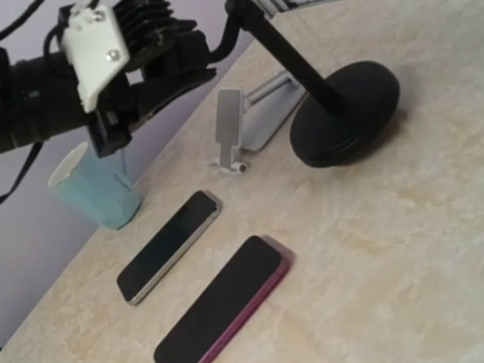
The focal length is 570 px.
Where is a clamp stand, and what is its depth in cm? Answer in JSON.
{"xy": [237, 130], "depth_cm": 62.5}
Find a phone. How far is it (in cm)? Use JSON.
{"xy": [257, 268], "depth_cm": 47.5}
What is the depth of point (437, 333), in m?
0.319
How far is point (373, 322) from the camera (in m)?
0.361
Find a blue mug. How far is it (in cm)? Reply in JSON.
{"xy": [94, 186], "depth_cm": 73.1}
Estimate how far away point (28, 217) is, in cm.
84.6
